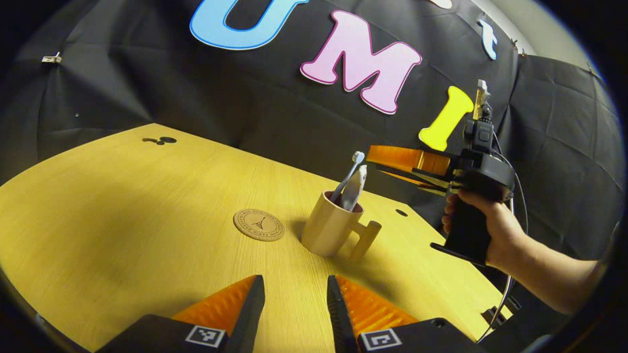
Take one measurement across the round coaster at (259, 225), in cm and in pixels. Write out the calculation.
True span ≈ 9.1 cm
Edge pixels: (232, 218), (284, 231)
Span in the image = √((284 − 232)² + (231 − 218)²) = 54 px
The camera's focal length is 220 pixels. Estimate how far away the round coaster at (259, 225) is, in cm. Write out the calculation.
Distance from the camera = focal length × true span / span in the image = 220 × 9.1 / 54 = 37.1 cm
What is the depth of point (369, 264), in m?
0.361
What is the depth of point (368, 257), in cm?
38.2
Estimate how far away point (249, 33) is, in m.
0.465
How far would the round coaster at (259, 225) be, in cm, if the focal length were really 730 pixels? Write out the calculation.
Distance from the camera = focal length × true span / span in the image = 730 × 9.1 / 54 = 123.0 cm
